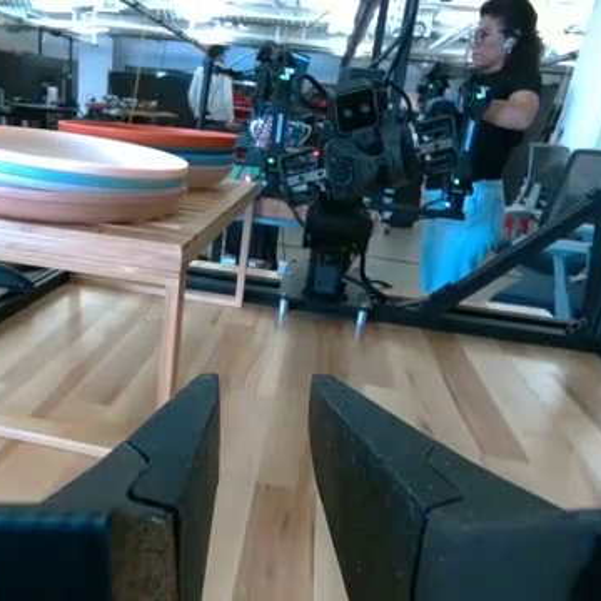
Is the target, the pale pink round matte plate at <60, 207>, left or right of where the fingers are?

Left!

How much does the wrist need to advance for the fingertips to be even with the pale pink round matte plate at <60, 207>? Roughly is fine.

About 26 cm, forward only.

